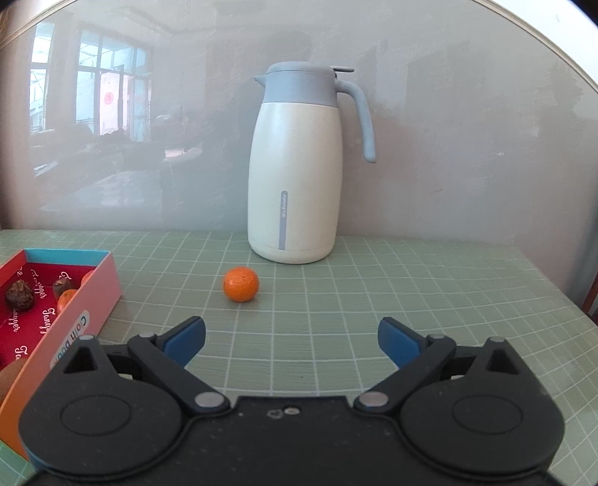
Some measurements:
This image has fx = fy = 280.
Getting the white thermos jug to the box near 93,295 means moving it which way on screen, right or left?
left

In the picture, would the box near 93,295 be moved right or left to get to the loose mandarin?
right

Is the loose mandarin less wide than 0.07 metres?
Yes.

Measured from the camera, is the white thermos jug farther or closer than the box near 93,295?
farther

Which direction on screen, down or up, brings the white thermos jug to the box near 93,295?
down

